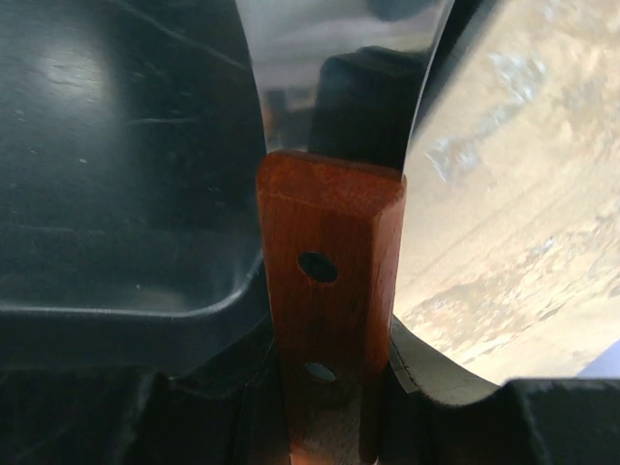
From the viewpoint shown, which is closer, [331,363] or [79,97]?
[331,363]

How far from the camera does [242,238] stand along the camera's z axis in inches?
6.42

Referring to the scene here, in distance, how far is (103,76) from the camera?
112mm

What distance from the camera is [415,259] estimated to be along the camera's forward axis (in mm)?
207

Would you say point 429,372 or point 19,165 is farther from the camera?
point 19,165

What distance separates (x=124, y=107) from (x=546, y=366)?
429 millimetres

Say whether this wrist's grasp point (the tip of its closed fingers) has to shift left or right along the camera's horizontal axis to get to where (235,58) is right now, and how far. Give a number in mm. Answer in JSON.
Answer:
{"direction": "left", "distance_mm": 29}

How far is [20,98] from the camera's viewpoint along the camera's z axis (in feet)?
0.358

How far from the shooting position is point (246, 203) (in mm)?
153

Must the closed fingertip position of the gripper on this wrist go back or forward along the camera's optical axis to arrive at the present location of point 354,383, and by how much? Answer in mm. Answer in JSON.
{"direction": "back", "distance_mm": 60}

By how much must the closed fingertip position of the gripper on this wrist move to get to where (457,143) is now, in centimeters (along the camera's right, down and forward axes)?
(5.0, -6.4, 1.7)

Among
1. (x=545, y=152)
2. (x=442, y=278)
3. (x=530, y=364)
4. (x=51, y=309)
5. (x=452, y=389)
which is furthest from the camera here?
(x=530, y=364)

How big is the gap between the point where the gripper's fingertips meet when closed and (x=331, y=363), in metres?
0.060

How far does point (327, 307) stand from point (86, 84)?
8.6 cm

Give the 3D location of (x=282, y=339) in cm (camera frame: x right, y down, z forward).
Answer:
(-0.6, 2.3, 8.9)

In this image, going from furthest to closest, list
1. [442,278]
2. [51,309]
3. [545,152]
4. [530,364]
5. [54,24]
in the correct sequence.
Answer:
[530,364], [442,278], [545,152], [51,309], [54,24]

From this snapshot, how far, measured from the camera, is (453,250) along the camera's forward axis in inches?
8.36

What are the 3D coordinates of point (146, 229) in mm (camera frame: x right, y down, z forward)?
(-55, -1, 147)

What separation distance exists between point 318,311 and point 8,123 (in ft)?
0.309

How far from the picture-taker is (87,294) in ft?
0.518

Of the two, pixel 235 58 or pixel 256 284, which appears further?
pixel 256 284

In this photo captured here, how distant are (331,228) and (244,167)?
7.9cm

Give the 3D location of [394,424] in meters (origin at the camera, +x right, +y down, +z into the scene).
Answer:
(0.016, 0.037, 0.078)

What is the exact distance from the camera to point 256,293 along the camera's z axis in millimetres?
181

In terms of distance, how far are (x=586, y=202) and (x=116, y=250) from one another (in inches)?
9.19

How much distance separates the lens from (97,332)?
0.550ft

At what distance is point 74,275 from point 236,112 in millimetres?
81
